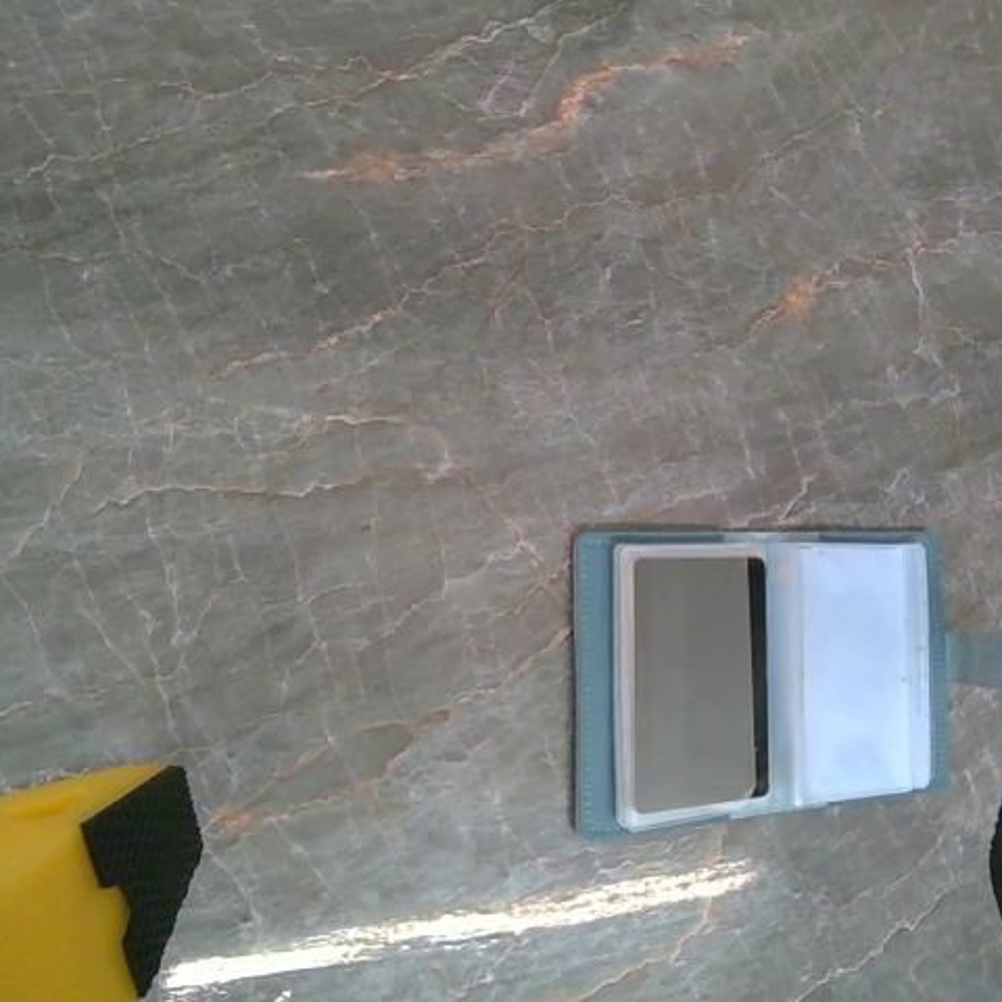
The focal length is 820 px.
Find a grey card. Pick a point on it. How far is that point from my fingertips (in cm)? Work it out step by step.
Where the fingertips would meet: pixel (595, 806), depth ≈ 9.4 cm
Grey card: pixel (689, 685), depth ≈ 28.6 cm
Ahead = object depth - fingertip depth = 28.6 - 9.4 = 19.2 cm
Right of the fingertips ≈ 3.5 cm
Down from the fingertips ≈ 2.9 cm
Total distance = √(ahead² + right² + down²) = √(19.2² + 3.5² + 2.9²) = 19.7 cm
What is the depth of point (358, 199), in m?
0.266
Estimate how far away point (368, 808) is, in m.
0.257
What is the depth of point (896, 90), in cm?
34.9
